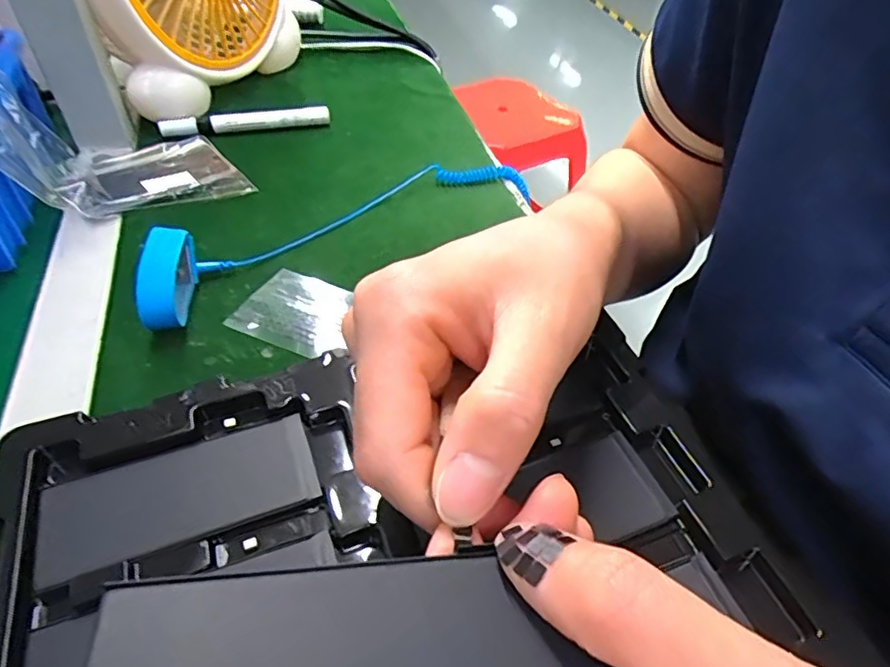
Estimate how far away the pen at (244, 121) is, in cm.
51.5
